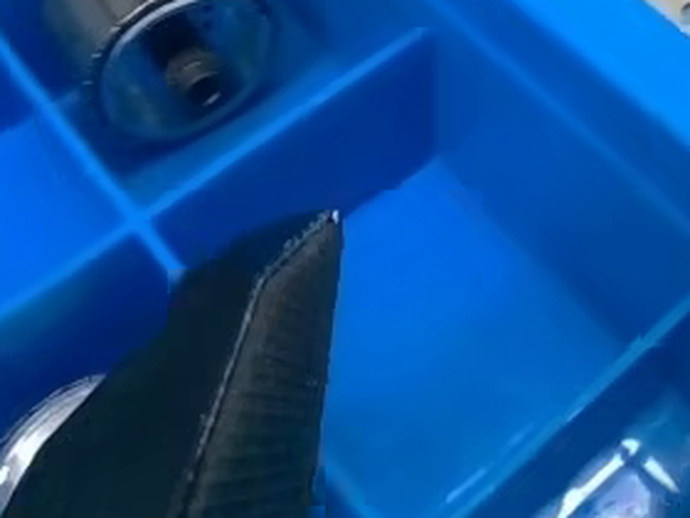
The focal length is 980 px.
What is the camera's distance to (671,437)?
14.5cm

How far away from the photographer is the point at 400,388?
155mm

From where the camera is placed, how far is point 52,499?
0.069m

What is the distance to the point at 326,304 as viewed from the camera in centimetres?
10.3

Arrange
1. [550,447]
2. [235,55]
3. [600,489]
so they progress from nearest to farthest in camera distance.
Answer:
[550,447]
[600,489]
[235,55]

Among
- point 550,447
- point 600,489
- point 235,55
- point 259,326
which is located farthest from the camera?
point 235,55

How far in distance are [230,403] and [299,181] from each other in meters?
0.079

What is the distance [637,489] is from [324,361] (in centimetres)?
6.6

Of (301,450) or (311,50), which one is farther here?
(311,50)

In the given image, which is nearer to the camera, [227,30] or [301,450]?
[301,450]

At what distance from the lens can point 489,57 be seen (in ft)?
0.436

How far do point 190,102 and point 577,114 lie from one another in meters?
0.070

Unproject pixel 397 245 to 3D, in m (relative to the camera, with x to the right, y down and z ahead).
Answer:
(0.009, -0.002, 0.166)

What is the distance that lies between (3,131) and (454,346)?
0.091 metres

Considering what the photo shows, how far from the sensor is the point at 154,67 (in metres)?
0.160

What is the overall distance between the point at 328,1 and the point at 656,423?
0.090 m

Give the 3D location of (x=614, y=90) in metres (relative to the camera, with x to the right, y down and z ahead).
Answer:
(0.033, -0.021, 0.114)

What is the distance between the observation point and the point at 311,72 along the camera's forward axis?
7.21 inches

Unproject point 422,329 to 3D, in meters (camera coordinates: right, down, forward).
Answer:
(0.013, 0.011, 0.159)

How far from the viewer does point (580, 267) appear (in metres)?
0.150

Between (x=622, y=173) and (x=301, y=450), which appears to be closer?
(x=301, y=450)

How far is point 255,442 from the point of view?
3.06 inches

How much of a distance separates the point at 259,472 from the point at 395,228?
0.303 ft
